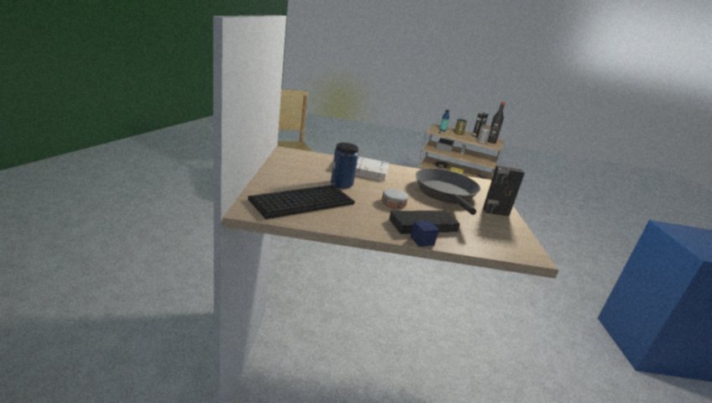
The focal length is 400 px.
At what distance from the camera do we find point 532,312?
2372mm

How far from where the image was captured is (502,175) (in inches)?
51.51

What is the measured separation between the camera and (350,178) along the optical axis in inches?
53.53

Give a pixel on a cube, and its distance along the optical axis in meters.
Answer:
(424, 233), 1.080 meters

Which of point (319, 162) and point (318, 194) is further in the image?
point (319, 162)

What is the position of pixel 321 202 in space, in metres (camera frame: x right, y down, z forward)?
(-0.105, 0.004, 1.211)

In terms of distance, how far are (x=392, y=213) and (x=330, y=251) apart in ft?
4.92

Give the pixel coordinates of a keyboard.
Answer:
[299,201]

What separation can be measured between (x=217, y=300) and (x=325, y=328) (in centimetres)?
92.0

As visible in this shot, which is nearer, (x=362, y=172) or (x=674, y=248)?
(x=362, y=172)

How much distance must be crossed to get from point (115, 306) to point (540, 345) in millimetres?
2150

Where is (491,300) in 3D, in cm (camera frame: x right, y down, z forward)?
(81.5, 59.8, 241.5)

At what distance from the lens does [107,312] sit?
6.168ft

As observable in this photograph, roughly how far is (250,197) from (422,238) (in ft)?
1.67

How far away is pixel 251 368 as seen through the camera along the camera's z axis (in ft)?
5.66

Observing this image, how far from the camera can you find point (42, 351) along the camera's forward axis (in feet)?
5.39

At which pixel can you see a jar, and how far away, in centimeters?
[344,164], 133.0 centimeters

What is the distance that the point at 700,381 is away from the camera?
2064 millimetres

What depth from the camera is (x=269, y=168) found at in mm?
1435

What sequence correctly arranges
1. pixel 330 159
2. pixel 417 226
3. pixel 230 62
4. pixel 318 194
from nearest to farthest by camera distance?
pixel 230 62, pixel 417 226, pixel 318 194, pixel 330 159
